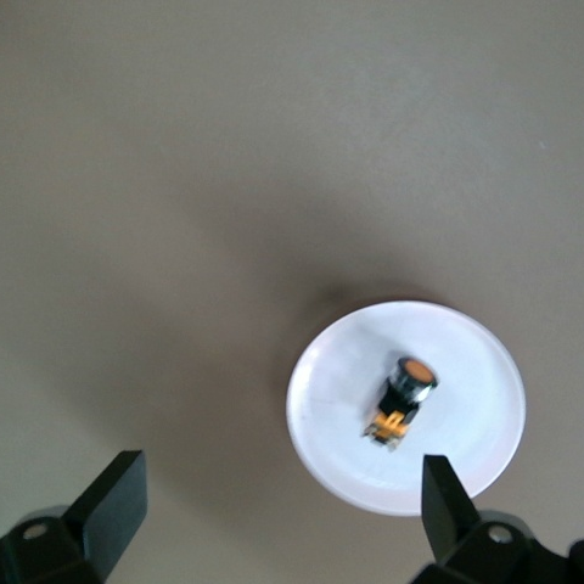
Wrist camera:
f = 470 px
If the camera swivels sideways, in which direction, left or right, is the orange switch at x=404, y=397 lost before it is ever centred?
left
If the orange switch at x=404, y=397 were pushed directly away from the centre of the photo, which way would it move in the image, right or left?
right
